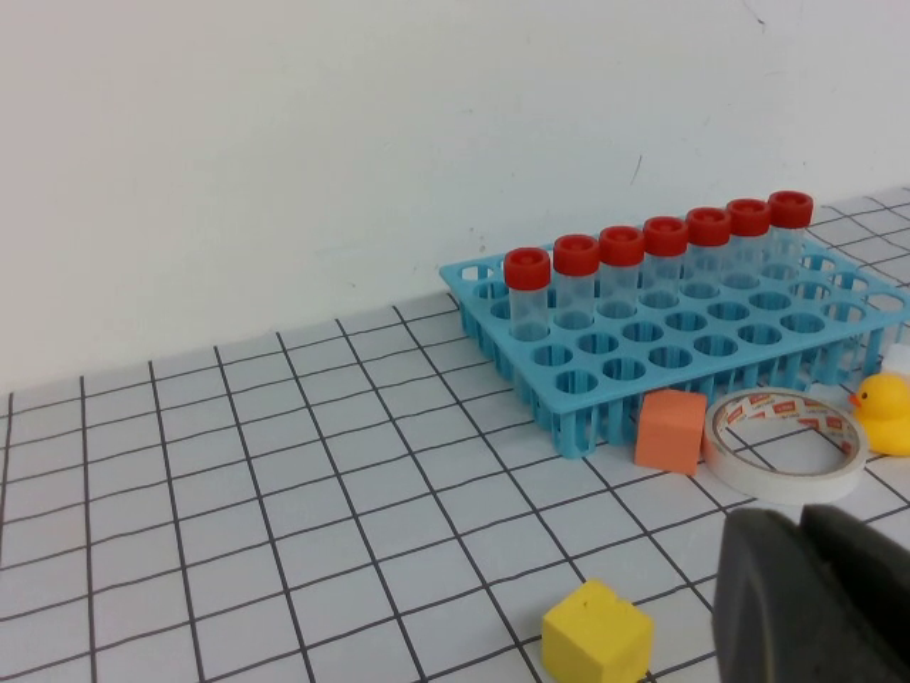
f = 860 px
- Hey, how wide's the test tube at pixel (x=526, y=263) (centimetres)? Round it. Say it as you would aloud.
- Two centimetres.
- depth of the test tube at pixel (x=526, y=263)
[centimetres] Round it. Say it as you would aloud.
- Fifty-four centimetres.
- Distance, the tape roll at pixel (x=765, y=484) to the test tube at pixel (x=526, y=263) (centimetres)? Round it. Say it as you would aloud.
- Nineteen centimetres.
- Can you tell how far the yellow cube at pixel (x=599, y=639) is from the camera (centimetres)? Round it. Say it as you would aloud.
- Thirty-six centimetres.
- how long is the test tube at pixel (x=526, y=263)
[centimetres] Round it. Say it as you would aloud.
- Six centimetres.
